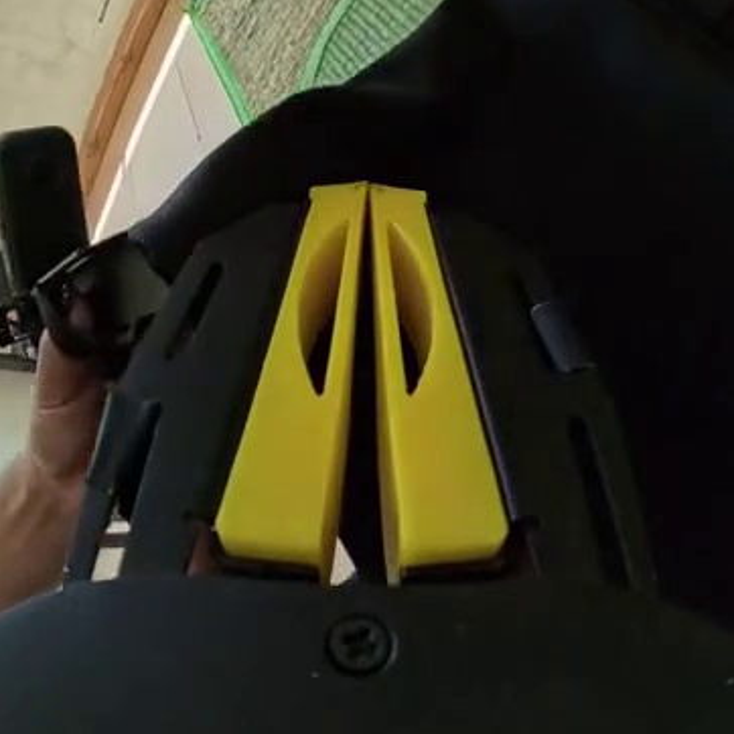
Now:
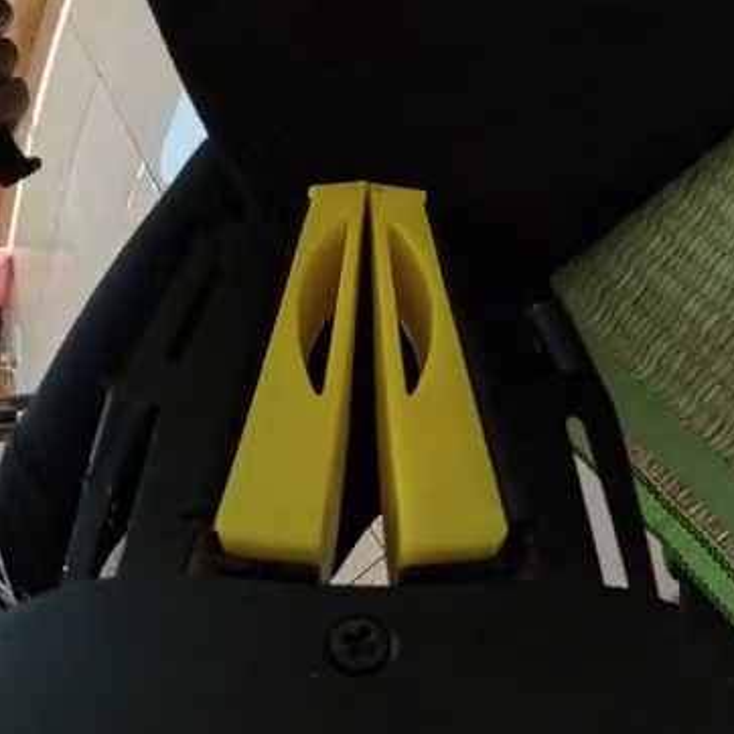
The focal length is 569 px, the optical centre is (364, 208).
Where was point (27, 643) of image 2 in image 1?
on the gripper
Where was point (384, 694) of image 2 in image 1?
on the gripper
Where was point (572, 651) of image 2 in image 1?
on the gripper
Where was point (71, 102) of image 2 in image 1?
[166, 152]
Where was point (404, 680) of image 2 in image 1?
on the gripper
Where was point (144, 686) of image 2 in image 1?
on the gripper
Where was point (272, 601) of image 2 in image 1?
on the gripper
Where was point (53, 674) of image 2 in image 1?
on the gripper
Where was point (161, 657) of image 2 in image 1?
on the gripper
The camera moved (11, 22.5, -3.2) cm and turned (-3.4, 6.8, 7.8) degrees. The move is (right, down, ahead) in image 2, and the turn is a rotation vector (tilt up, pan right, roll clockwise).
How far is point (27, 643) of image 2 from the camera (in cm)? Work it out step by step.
Match in image 1: it moves with the camera, so can't triangulate
Estimated depth ≈ 4.1 cm
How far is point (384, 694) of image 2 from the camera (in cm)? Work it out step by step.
Match in image 1: it moves with the camera, so can't triangulate
Estimated depth ≈ 4.0 cm
